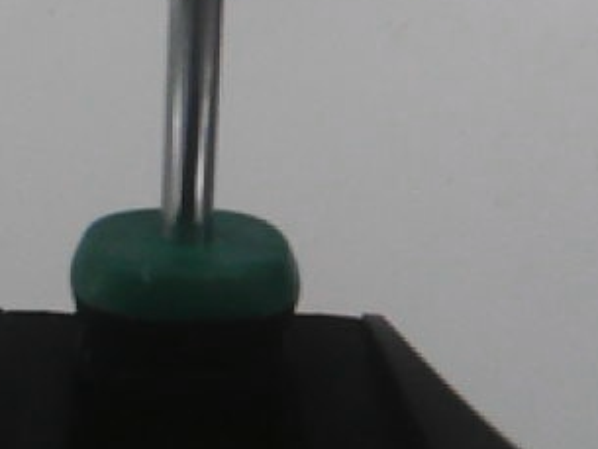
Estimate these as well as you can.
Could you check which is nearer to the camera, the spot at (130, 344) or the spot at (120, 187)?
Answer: The spot at (130, 344).
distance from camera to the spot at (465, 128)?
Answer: Approx. 33.9 cm.
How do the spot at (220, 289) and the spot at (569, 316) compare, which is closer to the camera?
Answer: The spot at (220, 289).
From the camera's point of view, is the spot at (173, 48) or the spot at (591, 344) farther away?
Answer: The spot at (591, 344).
